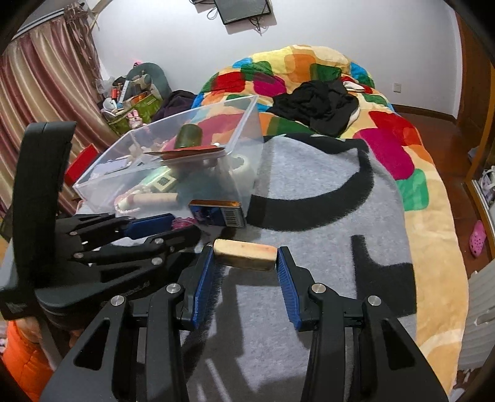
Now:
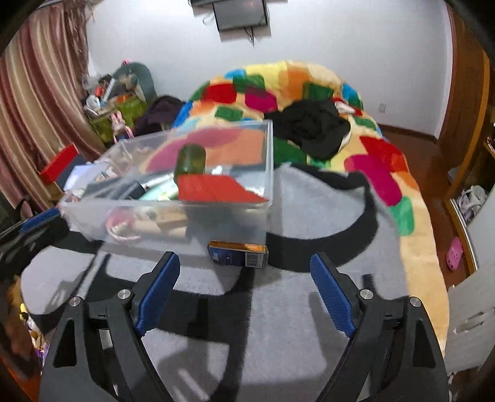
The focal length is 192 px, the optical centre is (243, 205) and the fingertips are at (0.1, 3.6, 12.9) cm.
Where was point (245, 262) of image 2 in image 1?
[225, 221]
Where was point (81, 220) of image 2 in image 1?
[94, 203]
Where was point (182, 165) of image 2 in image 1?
[180, 142]
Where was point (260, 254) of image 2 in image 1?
[235, 209]
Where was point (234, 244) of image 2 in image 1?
[211, 201]
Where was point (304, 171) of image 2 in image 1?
[297, 139]
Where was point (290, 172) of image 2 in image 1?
[282, 140]
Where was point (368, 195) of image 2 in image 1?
[362, 156]
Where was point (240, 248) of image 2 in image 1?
[215, 204]
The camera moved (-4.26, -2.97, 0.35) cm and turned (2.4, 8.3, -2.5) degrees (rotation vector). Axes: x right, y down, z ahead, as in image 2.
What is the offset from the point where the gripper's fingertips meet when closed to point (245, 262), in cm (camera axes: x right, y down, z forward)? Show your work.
In image 1: (225, 221)
Lens distortion: small
Corrected for the turn = (225, 221) rotated by (-2.4, -8.3, 2.5) degrees = (195, 228)
Disparity in x = 195 - 245 = -50 px
Pixels from centre = 195 - 243 = -48 px
Depth = (focal length · move right - pixels from centre · move ahead) / disparity = (192 · (-4.26) - (-48) · 0.35) / (-50) = (-817.92 - (-16.8)) / (-50) = -801.12 / (-50) = 16.0 cm
Right of the camera ≈ 0.2 cm
Down from the camera ≈ 4.9 cm
From the fingertips = (right, down, depth) - fingertips = (0.2, 4.9, 16.0) - (0.1, 3.6, 12.9) = (0.1, 1.3, 3.1) cm
Between the fingers? no
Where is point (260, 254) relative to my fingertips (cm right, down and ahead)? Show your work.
In image 1: (235, 209)
Lens distortion: small
Corrected for the turn = (235, 209) rotated by (-2.4, -8.3, 2.5) degrees = (206, 216)
Disparity in x = 206 - 260 = -54 px
Pixels from centre = 206 - 243 = -37 px
Depth = (focal length · move right - pixels from centre · move ahead) / disparity = (192 · (-4.26) - (-37) · 0.35) / (-54) = (-817.92 - (-12.95)) / (-54) = -804.97 / (-54) = 14.9 cm
Right of the camera = (x - centre x) · depth / focal length = (260 - 243) · 14.9 / 192 = 1.3 cm
Down from the camera = (y - centre y) · depth / focal length = (254 - 205) · 14.9 / 192 = 3.8 cm
From the fingertips = (right, down, depth) - fingertips = (1.3, 3.8, 14.9) - (0.1, 3.6, 12.9) = (1.2, 0.2, 2.0) cm
Between the fingers? no
